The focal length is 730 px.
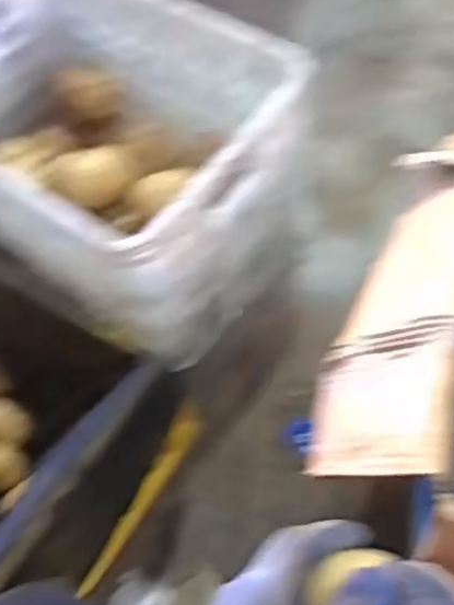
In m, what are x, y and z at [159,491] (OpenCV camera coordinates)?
(-0.086, 0.244, 0.923)

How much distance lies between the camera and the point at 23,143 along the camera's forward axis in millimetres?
1120

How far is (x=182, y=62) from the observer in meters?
1.013

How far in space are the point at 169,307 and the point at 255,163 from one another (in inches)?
8.04

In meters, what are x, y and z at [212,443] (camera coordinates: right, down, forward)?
(-0.019, 0.191, 0.968)

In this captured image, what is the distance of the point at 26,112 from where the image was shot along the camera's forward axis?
1129 millimetres

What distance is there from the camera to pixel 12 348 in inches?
36.98

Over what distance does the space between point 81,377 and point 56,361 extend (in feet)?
0.156

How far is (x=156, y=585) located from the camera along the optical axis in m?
0.874

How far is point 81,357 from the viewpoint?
0.869m

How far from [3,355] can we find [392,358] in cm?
53.3

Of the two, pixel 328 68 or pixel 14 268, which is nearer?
pixel 14 268

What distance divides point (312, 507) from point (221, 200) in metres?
0.398

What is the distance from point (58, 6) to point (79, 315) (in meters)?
0.457

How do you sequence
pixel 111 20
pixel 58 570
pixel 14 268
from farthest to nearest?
pixel 111 20 > pixel 14 268 > pixel 58 570

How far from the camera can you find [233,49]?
0.985 metres

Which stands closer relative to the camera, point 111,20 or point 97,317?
point 97,317

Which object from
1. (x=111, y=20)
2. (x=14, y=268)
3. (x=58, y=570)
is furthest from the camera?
(x=111, y=20)

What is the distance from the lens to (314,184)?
109.3cm

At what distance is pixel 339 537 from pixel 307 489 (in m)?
0.522

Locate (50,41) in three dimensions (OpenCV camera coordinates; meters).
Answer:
(-0.256, -0.377, 1.117)

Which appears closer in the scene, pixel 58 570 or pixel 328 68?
pixel 58 570

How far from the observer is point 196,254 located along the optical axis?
0.892 metres
